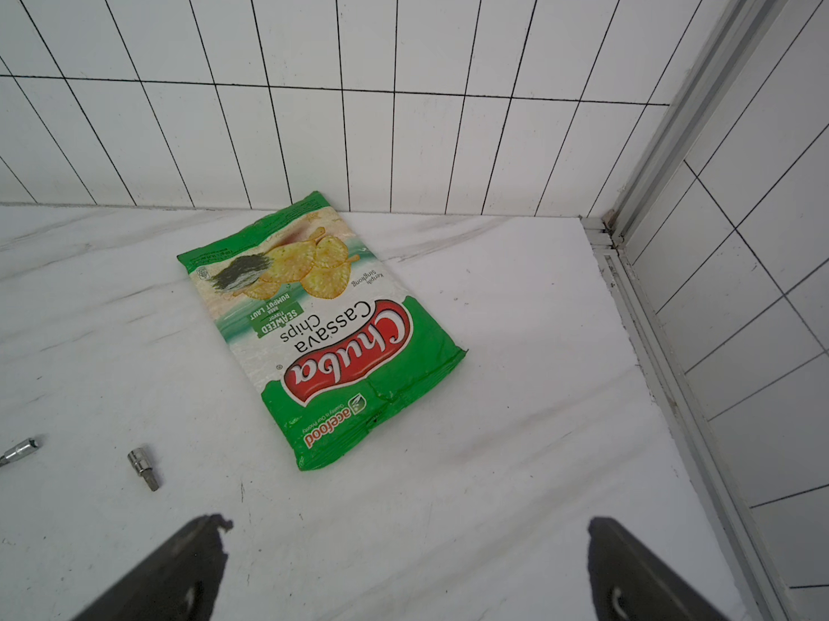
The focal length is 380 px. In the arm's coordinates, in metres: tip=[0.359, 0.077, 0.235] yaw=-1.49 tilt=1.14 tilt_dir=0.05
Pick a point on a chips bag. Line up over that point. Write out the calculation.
Chips bag: pixel (335, 340)
Where the gripper would land: (390, 609)
Offset right in the picture: about -0.062 m
Offset up in the picture: about 0.202 m
Picture right, in the arm's axes = (cos(yaw), sin(yaw)) = (cos(-1.49), sin(-1.49)) = (0.081, -0.997)
Picture up, in the arm's axes = (-sin(yaw), cos(yaw)) = (0.997, 0.081)
Move = offset right * picture right + offset up * picture up = -0.062 * (0.081, -0.997) + 0.202 * (0.997, 0.081) = (0.196, 0.078) m
New position = tip + move = (0.359, 0.077) + (0.196, 0.078) = (0.555, 0.155) m
Length of the move = sqrt(0.196^2 + 0.078^2) = 0.211 m
Lined up to begin with (within 0.02 m)? 0.211 >= 0.02, so no
